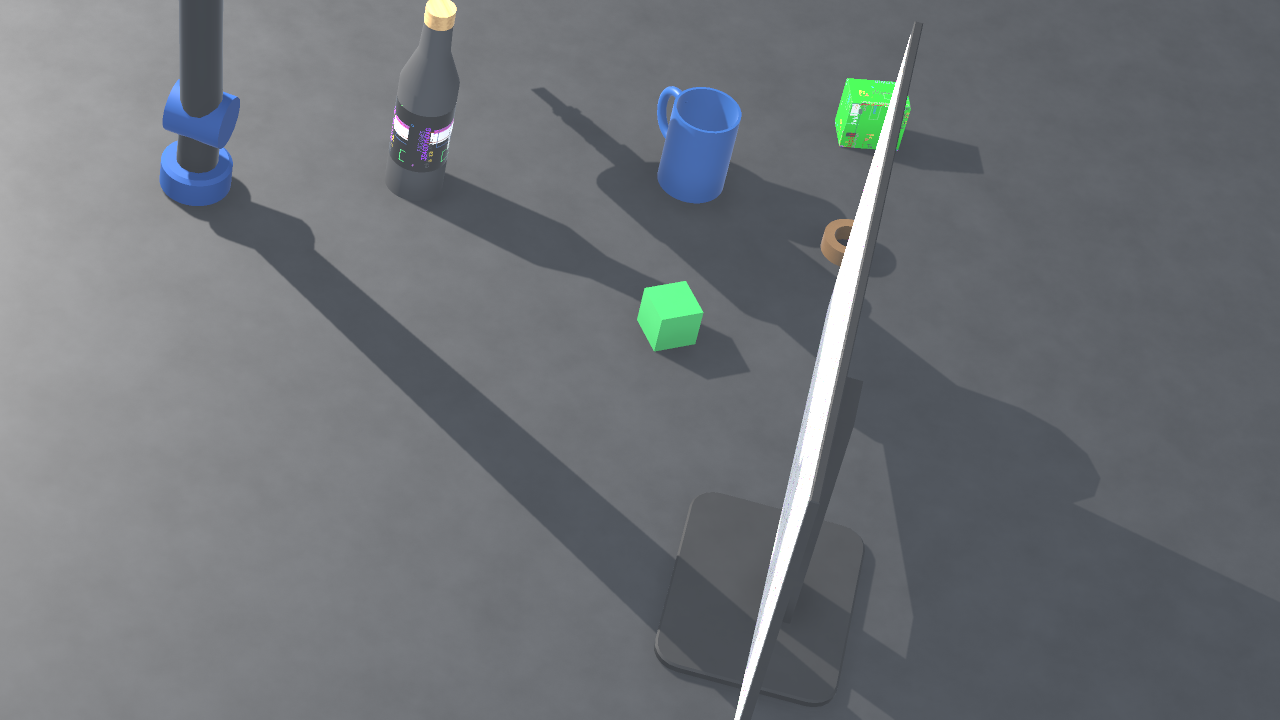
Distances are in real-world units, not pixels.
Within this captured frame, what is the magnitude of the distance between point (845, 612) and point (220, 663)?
575 mm

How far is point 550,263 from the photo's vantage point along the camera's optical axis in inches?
122.12

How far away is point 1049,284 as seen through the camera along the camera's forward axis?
320.6 cm

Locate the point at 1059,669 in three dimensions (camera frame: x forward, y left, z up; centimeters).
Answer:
(284.3, -38.7, -28.6)

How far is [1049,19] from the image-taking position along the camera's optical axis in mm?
3516

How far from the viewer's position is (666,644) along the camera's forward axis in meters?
2.772

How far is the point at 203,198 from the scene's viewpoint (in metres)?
3.062

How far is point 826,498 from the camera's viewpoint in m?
2.690

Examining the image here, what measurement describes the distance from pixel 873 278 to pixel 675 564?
1.550 ft

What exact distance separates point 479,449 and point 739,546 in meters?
0.264

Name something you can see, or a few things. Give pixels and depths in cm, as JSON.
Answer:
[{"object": "mug", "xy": [696, 142], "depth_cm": 314.1}, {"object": "cube", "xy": [670, 316], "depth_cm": 301.4}]

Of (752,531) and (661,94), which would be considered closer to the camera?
(752,531)

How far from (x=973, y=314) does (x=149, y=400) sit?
0.850 metres

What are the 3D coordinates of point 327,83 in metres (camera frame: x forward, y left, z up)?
(3.233, 0.328, 0.290)

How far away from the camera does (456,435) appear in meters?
2.918

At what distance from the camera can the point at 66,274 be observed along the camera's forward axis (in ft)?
9.769

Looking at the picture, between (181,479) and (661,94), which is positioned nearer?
(181,479)
